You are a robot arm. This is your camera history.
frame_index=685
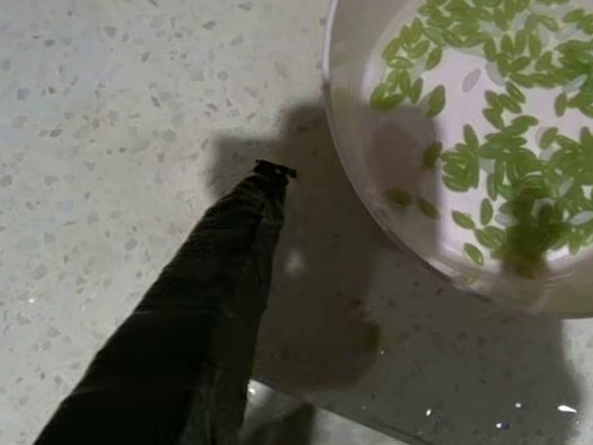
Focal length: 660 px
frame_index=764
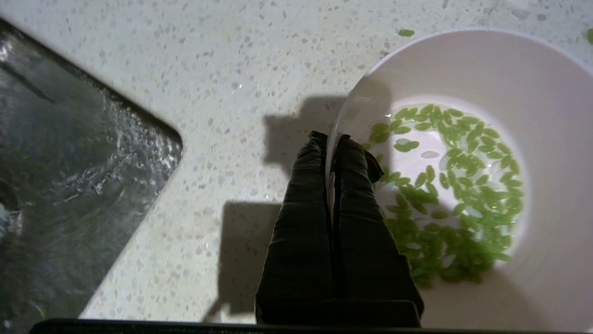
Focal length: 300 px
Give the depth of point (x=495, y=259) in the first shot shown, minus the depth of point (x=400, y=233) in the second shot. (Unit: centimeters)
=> 4.4
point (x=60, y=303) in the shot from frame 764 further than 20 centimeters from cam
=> yep
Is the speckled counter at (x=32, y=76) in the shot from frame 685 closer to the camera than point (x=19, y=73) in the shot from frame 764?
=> yep
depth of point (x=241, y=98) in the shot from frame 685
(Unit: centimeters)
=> 20.3
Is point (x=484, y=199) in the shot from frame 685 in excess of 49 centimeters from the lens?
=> nope
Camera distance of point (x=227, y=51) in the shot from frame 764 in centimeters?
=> 16.2
